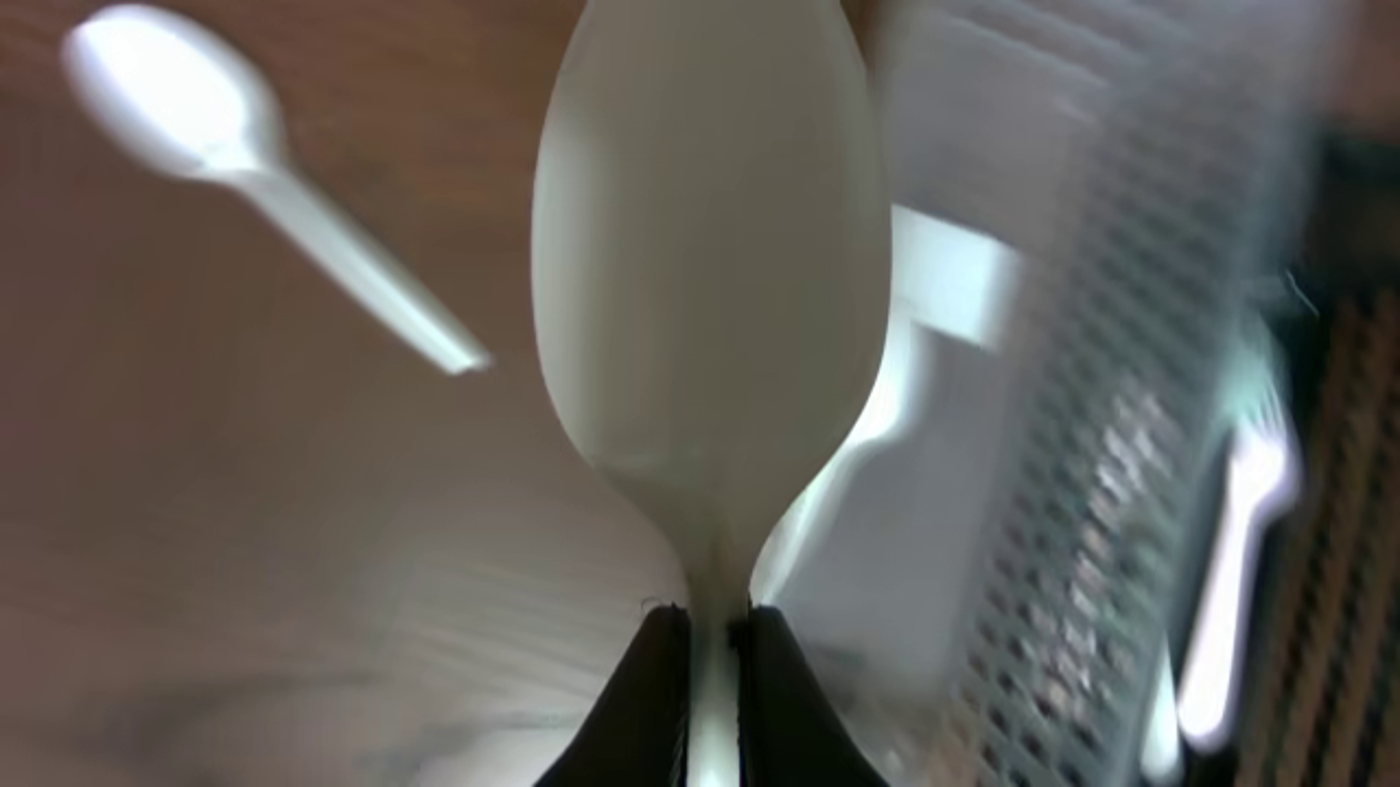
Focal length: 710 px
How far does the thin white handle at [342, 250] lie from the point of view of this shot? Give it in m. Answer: 0.263 m
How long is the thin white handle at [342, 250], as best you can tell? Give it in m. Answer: 0.107 m
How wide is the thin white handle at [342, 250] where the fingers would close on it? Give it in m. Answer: 0.020 m
